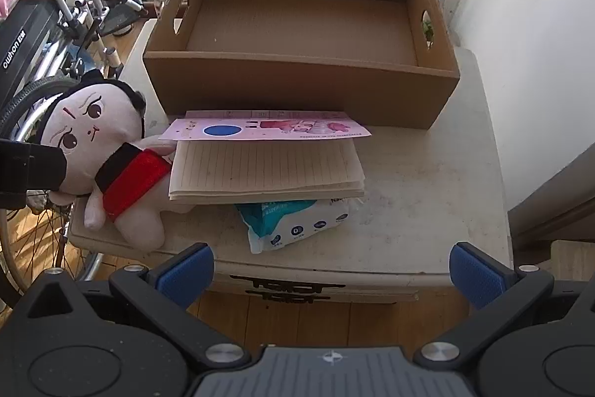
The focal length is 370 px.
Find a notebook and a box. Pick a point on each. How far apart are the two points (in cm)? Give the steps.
Notebook: at (207, 171), depth ≈ 33.7 cm
Box: at (290, 21), depth ≈ 56.3 cm
Offset across the image ≈ 23.6 cm
Depth offset = 56.3 − 33.7 = 22.6 cm
Distance = √(offset across the image² + depth offset²) = √(23.6² + 22.6²) = 32.7 cm
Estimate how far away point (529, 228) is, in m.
0.839
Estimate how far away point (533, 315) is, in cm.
7.1
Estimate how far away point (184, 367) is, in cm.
5.0
